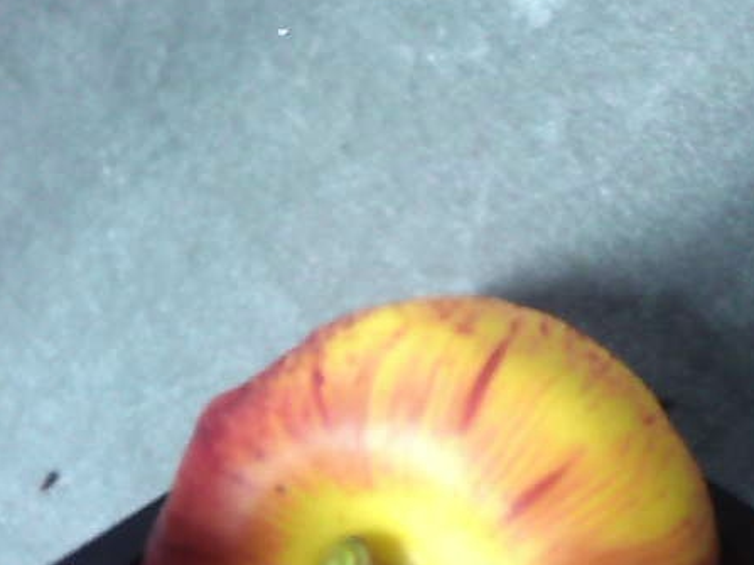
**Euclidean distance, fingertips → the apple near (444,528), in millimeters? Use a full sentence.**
The apple near (444,528) lies roughly 50 mm from the fingertips.

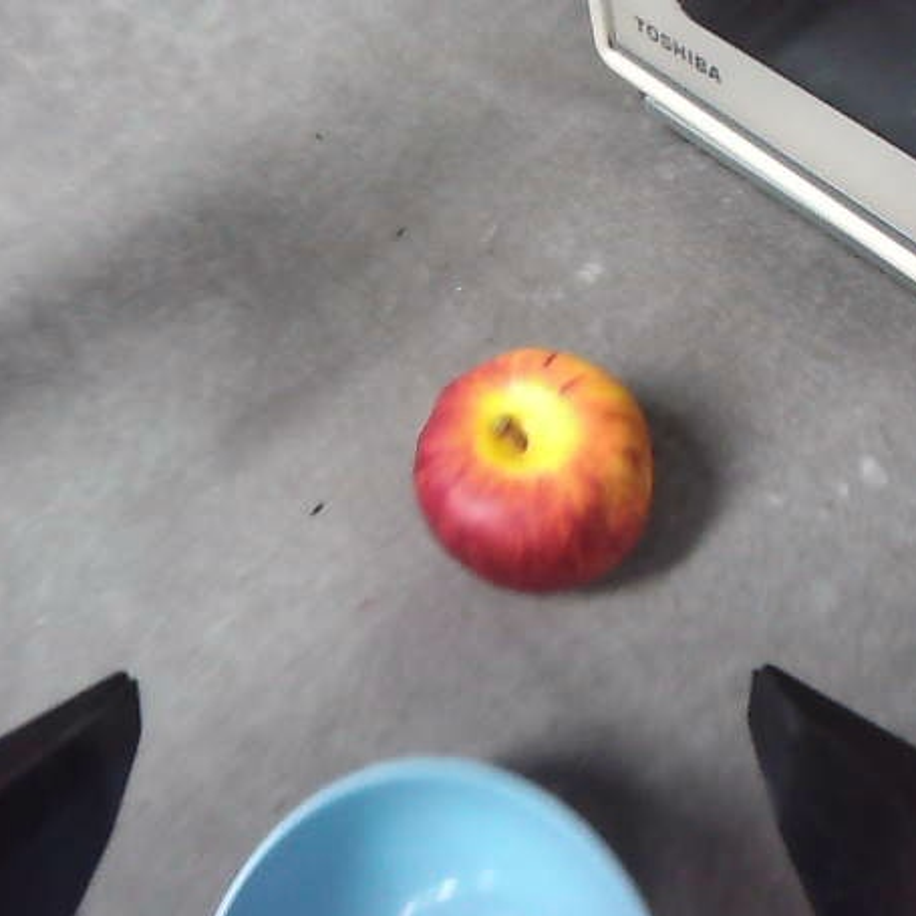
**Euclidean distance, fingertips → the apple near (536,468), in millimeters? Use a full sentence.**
The apple near (536,468) lies roughly 138 mm from the fingertips.

